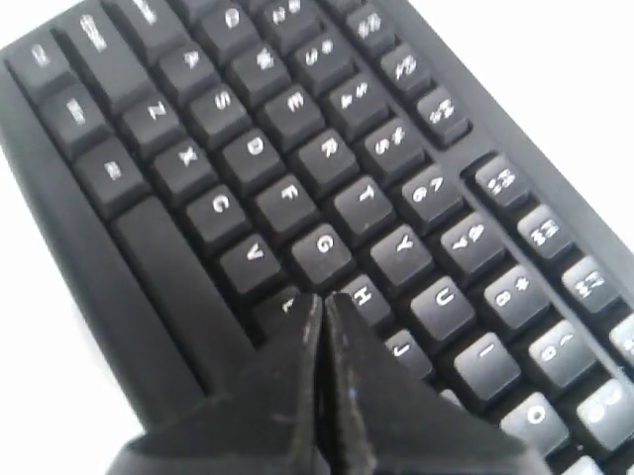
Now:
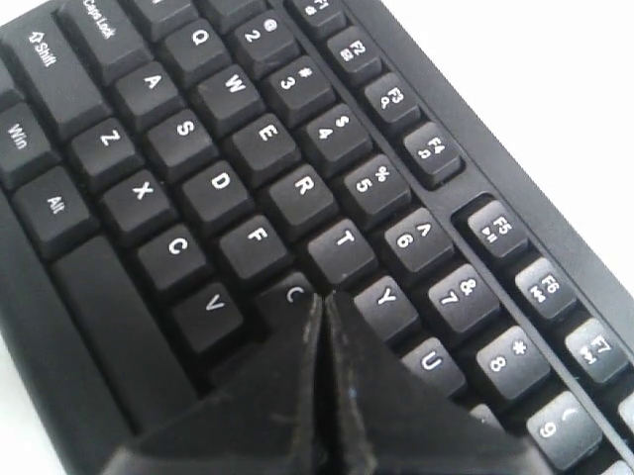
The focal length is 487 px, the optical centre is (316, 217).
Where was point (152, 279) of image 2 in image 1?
[200, 234]
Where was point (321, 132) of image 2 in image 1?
[343, 100]
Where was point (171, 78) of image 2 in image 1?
[208, 56]
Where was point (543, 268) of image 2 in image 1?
[543, 215]
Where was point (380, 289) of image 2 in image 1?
[399, 236]
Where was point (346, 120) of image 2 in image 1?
[364, 88]
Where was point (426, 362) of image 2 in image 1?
[440, 298]
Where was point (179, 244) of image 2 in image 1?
[222, 203]
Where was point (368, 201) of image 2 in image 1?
[385, 160]
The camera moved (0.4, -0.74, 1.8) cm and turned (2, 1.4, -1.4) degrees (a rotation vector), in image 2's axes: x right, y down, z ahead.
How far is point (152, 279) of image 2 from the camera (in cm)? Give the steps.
Match in image 1: (200, 234)
Lens distortion: small
With the camera's turn undone = (200, 234) rotated by (-2, -1.4, 1.4) degrees = (187, 248)
Shift in x = 187 − 152 = 35 px
Pixels from centre = 187 − 316 = -129 px
Depth = (focal length × move right − pixels from centre × move ahead) / shift = (487 × 0.4 − (-129) × 1.8) / 35 = (194.8 − (-232.2)) / 35 = 427 / 35 = 12.2 cm
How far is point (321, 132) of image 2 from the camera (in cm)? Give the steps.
Match in image 1: (343, 100)
Lens distortion: small
With the camera's turn undone = (343, 100) rotated by (-2, -1.4, 1.4) degrees = (334, 118)
Shift in y = 118 − 132 = -14 px
Pixels from centre = 118 − 217 = -99 px
Depth = (focal length × move down − pixels from centre × move ahead) / shift = (487 × (-0.74) − (-99) × 1.8) / (-14) = (-360.38 − (-178.2)) / (-14) = -182.18 / (-14) = 13.0 cm
